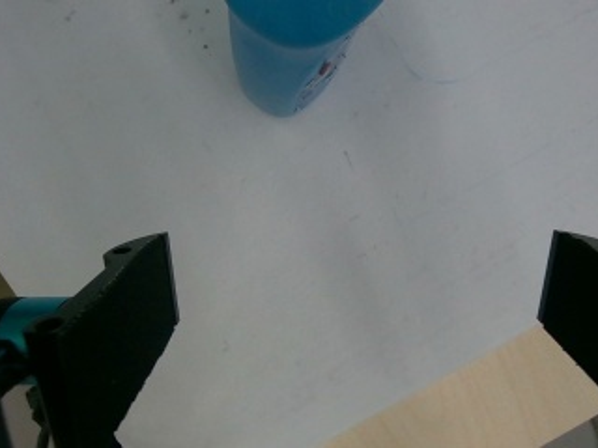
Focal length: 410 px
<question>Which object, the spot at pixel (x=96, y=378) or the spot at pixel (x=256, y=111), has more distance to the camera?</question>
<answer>the spot at pixel (x=256, y=111)</answer>
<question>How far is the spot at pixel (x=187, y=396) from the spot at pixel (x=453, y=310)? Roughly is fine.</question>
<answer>approximately 20 cm</answer>
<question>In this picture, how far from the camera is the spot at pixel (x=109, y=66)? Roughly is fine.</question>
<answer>approximately 26 cm</answer>
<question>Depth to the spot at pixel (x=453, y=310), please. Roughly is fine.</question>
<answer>approximately 30 cm</answer>
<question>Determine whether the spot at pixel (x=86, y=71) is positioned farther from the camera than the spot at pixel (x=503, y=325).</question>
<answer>no</answer>
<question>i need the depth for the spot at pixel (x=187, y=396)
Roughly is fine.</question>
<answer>approximately 29 cm</answer>
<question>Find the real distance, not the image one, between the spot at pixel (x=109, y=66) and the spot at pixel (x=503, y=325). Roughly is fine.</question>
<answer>approximately 33 cm</answer>
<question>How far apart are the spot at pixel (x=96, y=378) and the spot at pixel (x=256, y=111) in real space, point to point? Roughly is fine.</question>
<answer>approximately 22 cm</answer>
